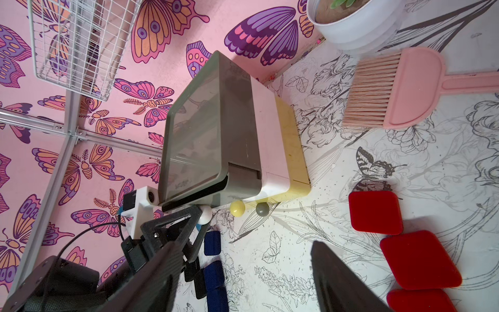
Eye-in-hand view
Prompt: find the forward offset of the pink brush at <401, 82> from the fingertips along the gripper's axis
Response: 222 millimetres.

Prompt: sideways + vertical offset from gripper axis to the pink brush at <401, 82>
Response: Right 235 millimetres, up 58 millimetres.

